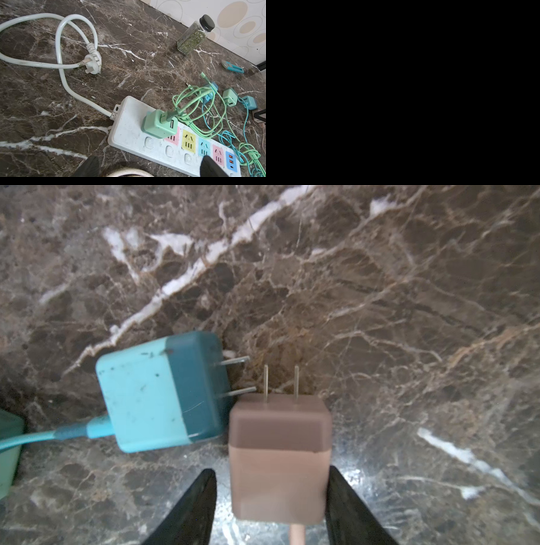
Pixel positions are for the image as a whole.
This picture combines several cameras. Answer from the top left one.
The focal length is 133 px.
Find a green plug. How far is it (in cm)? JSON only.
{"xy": [159, 123], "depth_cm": 18.6}
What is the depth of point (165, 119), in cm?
17.4
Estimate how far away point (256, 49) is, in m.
0.68
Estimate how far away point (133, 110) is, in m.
0.22
